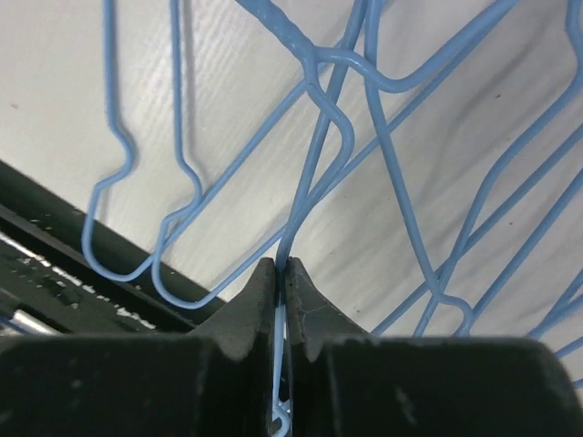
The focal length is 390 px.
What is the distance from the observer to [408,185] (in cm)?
19.4

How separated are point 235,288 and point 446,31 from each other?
0.544 ft

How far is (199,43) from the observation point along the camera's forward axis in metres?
0.175

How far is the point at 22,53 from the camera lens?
18.3 centimetres

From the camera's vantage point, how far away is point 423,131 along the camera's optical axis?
18.3 centimetres

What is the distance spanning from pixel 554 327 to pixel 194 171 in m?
0.214

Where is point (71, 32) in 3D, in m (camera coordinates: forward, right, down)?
(0.177, -0.101, -0.085)

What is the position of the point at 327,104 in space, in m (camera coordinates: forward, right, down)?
(0.174, 0.016, -0.050)

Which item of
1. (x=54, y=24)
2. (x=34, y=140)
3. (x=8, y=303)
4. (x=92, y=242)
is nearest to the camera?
(x=54, y=24)

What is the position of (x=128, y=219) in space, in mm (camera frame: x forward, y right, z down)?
(215, -90, 1)

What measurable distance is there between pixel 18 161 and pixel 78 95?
54 mm

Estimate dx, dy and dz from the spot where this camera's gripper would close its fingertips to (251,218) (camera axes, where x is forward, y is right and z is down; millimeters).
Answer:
(59, -17, -18)

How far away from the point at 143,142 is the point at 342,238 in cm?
11.3

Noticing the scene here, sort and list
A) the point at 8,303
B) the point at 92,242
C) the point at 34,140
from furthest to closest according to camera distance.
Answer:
the point at 8,303 > the point at 92,242 > the point at 34,140

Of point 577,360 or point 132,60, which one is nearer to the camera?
point 132,60

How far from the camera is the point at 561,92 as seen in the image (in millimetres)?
171

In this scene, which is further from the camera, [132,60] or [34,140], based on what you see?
[34,140]

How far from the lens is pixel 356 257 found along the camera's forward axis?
0.212 m

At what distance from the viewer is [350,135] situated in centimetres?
17.7

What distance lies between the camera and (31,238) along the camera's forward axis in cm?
22.8

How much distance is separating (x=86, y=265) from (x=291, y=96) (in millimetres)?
156

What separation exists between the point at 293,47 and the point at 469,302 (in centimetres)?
16.2

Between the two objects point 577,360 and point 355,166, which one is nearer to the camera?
point 355,166

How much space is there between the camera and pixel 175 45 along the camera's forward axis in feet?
0.576

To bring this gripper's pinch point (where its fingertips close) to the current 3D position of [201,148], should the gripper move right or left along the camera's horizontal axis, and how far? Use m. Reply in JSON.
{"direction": "left", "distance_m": 0.040}

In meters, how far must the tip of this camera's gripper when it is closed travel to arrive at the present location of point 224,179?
0.069

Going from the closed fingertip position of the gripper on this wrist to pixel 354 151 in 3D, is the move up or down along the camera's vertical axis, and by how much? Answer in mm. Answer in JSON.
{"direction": "up", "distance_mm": 49}
